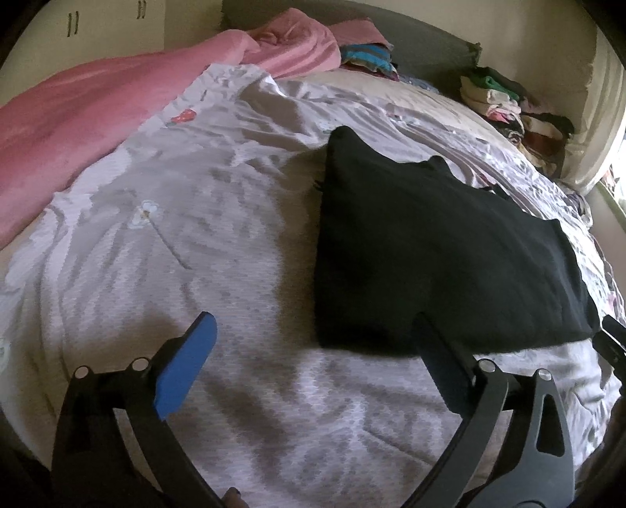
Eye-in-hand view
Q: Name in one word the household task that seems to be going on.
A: folding
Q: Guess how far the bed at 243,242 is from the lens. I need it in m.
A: The camera is 0.18 meters from the bed at 243,242.
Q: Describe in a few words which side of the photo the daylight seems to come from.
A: the right side
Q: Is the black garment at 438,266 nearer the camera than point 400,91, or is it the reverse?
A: It's the black garment at 438,266.
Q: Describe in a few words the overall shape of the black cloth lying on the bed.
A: roughly rectangular
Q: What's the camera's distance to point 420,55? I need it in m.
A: Somewhere near 1.27 meters.
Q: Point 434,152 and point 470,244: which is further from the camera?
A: Point 434,152 is deeper.
